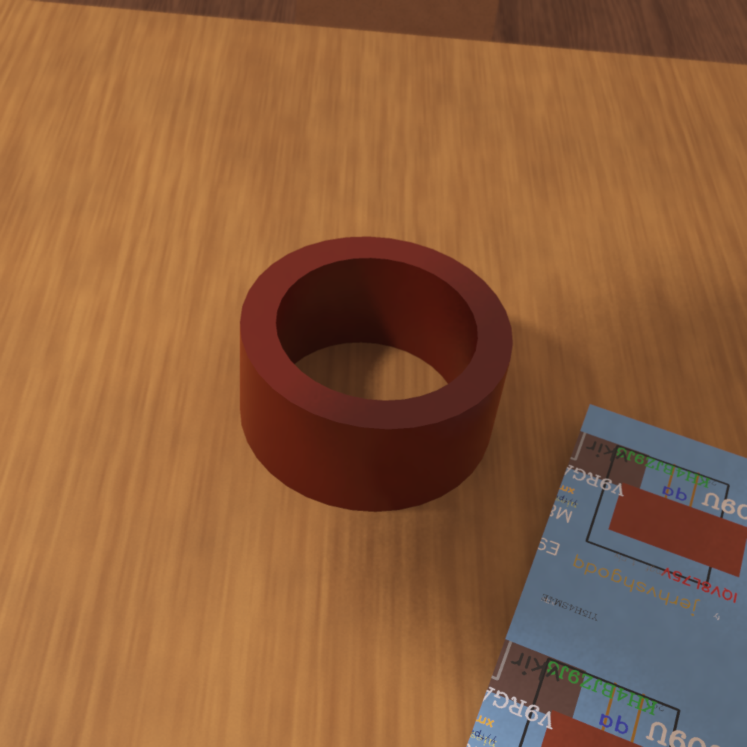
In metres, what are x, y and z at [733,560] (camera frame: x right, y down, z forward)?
(0.130, 0.067, 0.397)

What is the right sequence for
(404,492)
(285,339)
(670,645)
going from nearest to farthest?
(670,645) → (404,492) → (285,339)

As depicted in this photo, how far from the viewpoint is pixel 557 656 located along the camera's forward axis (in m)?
0.364

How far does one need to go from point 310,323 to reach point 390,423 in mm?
88

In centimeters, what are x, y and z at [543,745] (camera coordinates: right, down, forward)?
(5.3, 11.5, 34.2)

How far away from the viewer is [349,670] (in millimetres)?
368

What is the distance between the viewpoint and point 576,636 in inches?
14.55

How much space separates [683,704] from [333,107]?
367mm

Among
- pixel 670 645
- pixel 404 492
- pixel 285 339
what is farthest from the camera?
pixel 285 339

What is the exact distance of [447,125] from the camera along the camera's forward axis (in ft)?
1.944

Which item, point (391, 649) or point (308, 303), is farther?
point (308, 303)

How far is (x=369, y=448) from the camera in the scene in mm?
386

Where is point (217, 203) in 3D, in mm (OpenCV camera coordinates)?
(-75, -82, 530)

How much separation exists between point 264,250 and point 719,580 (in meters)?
0.247

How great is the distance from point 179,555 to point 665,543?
175 mm

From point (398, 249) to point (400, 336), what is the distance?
0.042 meters

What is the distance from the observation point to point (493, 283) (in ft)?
1.666

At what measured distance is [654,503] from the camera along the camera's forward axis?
41.2 cm

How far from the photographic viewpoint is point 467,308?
426 millimetres

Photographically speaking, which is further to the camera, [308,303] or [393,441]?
[308,303]

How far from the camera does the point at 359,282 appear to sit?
44.8 centimetres

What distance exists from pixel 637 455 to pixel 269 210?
214 mm
